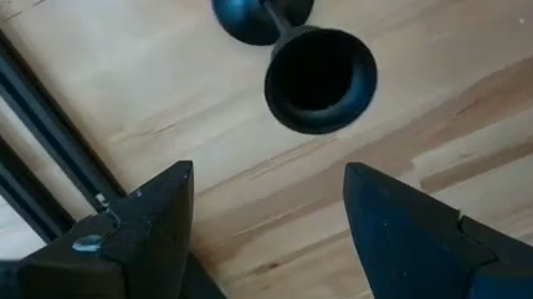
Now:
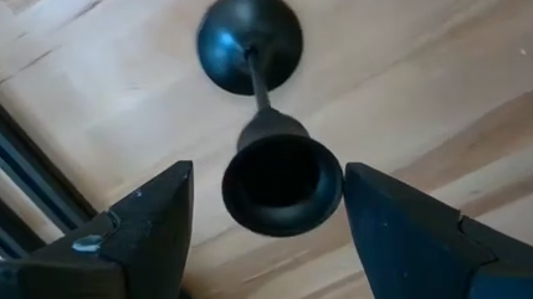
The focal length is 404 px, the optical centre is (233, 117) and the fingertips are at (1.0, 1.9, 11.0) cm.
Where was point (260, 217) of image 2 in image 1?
[297, 117]
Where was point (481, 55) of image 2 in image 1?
[483, 20]
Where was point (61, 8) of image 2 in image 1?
out of view
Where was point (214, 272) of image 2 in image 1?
[207, 224]
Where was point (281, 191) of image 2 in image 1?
[316, 97]
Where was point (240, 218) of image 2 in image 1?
[282, 117]
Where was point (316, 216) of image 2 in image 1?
[344, 121]
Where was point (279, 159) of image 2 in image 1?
[314, 60]
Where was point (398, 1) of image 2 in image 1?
out of view
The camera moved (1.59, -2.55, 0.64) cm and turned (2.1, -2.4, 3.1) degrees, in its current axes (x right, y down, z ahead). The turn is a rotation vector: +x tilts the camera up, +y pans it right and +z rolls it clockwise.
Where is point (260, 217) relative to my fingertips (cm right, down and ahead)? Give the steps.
Match in image 1: (297, 117)
Lens distortion: small
Without the rotation = (297, 117) rotated by (-2.1, 2.4, -3.1) degrees = (315, 128)
Shift in y = 128 − 217 = -89 px
Pixels from centre = 128 − 117 = 11 px
Depth = (focal length × move down − pixels from centre × move ahead) ÷ shift = (404 × (-2.55) − 11 × 0.64) ÷ (-89) = (-1030.2 − 7.04) ÷ (-89) = -1037.24 ÷ (-89) = 11.7 cm
Right of the camera = (x − centre x) × depth ÷ focal length = (260 − 233) × 11.7 ÷ 404 = 0.8 cm
Down from the camera = (y − centre y) × depth ÷ focal length = (217 − 117) × 11.7 ÷ 404 = 2.9 cm
Offset = (right, down, depth) − fingertips = (0.8, 2.9, 11.7) − (1.0, 1.9, 11.0) = (-0.2, 1.0, 0.7) cm
Between the fingers? maybe
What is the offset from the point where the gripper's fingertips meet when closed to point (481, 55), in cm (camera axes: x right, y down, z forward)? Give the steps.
Match in image 1: (483, 20)
Lens distortion: small
Without the rotation = (483, 20) rotated by (-2.1, 2.4, -3.1) degrees = (499, 19)
Shift in y = 19 − 55 = -36 px
Pixels from centre = 19 − 117 = -98 px
Depth = (focal length × move down − pixels from centre × move ahead) ÷ shift = (404 × (-2.55) − (-98) × 0.64) ÷ (-36) = (-1030.2 − (-62.72)) ÷ (-36) = -967.48 ÷ (-36) = 26.9 cm
Right of the camera ≈ 16.7 cm
Down from the camera ≈ -4.2 cm
Offset = (right, down, depth) − fingertips = (16.7, -4.2, 26.9) − (1.0, 1.9, 11.0) = (15.7, -6.1, 15.9) cm
Between the fingers? no
